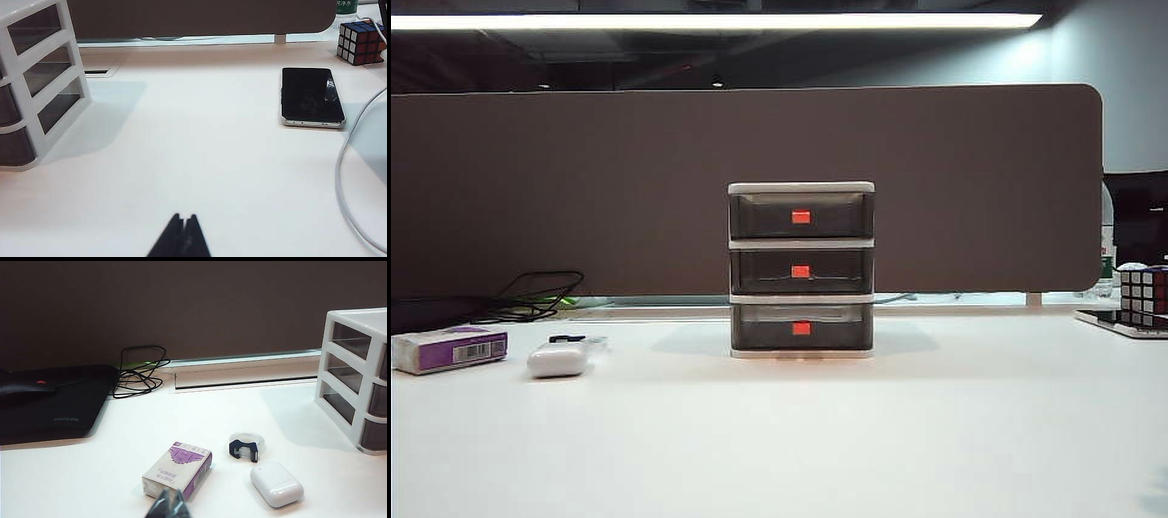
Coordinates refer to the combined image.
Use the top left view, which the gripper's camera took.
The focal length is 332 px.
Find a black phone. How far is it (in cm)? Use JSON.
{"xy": [311, 96], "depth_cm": 45.3}
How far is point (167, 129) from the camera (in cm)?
41.5
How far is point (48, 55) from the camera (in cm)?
41.0
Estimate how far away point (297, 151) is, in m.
0.36
